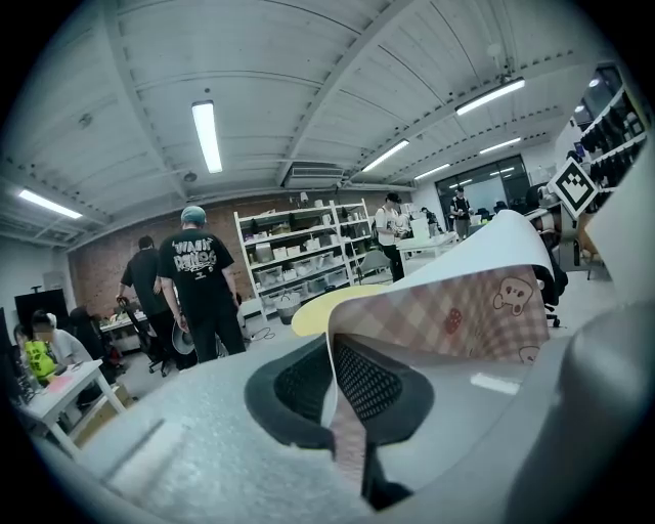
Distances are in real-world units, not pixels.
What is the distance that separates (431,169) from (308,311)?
5904 mm

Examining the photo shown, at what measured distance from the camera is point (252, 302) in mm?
2955

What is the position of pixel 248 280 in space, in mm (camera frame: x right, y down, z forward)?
(-1715, 472, 2985)

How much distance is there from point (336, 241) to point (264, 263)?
62.55 inches

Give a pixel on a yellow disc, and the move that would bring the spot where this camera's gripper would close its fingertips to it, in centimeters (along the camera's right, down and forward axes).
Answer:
(311, 311), offset (-11.6, 25.1, 74.2)

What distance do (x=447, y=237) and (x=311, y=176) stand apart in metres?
2.792

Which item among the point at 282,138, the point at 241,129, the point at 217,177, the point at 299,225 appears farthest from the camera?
the point at 299,225

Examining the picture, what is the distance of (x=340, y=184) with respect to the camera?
3551 mm

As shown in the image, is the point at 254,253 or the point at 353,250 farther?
the point at 353,250

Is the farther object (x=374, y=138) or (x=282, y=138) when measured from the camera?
(x=374, y=138)

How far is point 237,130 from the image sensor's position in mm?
1547

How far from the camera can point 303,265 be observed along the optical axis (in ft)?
9.443

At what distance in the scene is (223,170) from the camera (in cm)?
229.9

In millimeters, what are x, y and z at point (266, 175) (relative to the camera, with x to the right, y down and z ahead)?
(-1411, -1834, 3039)

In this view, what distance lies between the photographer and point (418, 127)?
2.096m

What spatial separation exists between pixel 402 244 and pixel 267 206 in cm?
287.2

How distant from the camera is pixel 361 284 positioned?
2.051m

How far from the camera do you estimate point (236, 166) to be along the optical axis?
2338 mm
